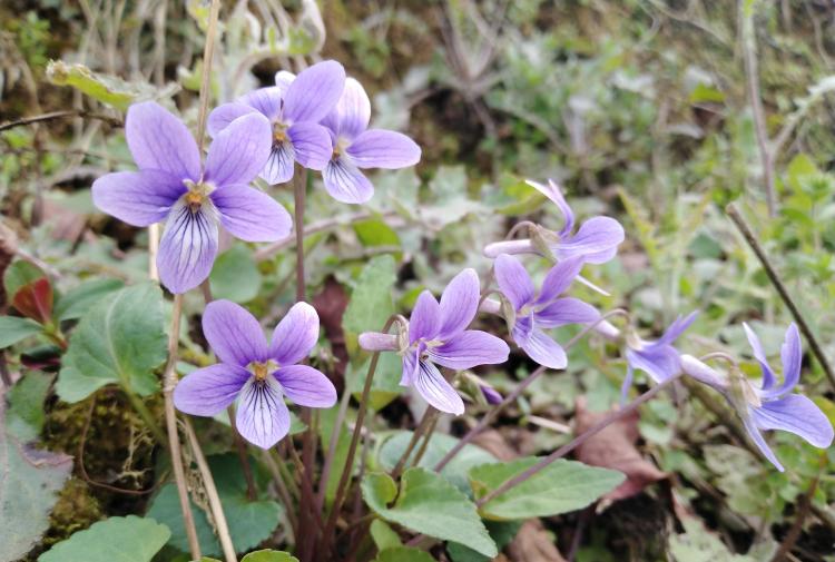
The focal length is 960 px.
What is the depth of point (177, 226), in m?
0.106
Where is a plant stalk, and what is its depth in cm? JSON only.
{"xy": [576, 442], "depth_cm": 12.2}
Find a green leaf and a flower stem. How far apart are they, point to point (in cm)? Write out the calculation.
Green leaf: at (530, 494), depth ≈ 12.7 cm
Flower stem: at (353, 447), depth ≈ 11.9 cm
Gap across the image ≈ 2.4 cm
Depth gap = 12.7 - 11.9 = 0.8 cm
Distance = sqrt(gap across the image^2 + depth gap^2) = sqrt(2.4^2 + 0.8^2) = 2.5 cm
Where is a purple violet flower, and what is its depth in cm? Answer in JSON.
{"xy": [193, 190], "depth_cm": 10.6}
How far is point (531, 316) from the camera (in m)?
0.115
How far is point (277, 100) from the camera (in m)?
0.114
